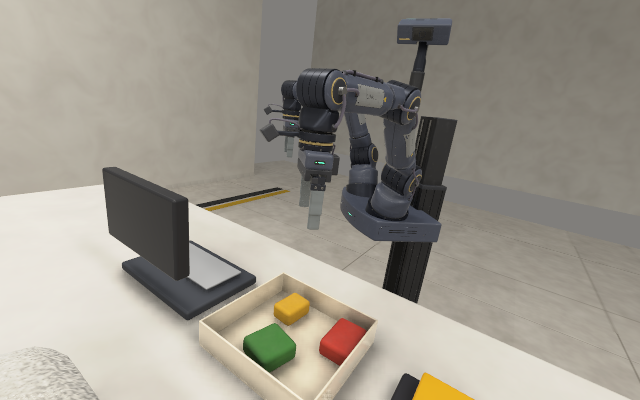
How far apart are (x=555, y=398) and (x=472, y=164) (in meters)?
7.379

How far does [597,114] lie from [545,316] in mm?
5769

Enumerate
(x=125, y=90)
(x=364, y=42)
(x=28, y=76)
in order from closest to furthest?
1. (x=28, y=76)
2. (x=125, y=90)
3. (x=364, y=42)

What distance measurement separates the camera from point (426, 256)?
4.288 ft

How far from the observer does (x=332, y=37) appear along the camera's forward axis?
27.723 ft

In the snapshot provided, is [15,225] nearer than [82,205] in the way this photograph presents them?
Yes

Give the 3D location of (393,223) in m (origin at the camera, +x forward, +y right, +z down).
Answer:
(1.046, 0.265, 0.085)

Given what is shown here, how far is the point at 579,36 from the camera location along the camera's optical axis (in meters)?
5.592

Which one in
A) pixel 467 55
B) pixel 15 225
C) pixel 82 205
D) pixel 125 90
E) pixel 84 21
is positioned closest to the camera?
pixel 15 225

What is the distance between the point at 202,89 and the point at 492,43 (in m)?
6.228

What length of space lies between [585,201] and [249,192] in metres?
6.733

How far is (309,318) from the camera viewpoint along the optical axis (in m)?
0.627

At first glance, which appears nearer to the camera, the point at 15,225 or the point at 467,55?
the point at 15,225

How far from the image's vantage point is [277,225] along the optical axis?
10.106 feet

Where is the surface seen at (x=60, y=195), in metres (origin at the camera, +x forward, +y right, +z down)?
(1.133, -1.013, -0.018)

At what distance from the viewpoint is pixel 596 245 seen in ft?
12.024

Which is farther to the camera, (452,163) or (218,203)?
(452,163)

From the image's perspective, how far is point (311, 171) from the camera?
487mm

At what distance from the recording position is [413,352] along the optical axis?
22.67 inches

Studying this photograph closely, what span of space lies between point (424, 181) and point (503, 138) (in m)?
6.665

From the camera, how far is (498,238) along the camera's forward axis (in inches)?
137.43

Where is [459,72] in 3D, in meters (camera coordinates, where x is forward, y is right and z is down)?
(6.820, 3.276, -2.995)

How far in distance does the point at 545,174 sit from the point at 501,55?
2.752m
